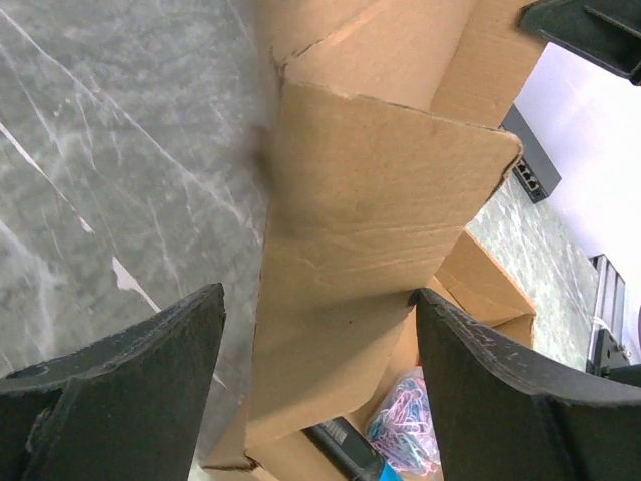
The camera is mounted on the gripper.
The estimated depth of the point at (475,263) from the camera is 38.7cm.
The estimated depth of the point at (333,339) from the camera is 14.4cm.
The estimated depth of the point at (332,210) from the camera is 9.9cm.
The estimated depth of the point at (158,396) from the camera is 9.6cm.
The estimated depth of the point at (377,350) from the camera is 16.2cm.
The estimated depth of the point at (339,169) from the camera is 9.0cm.
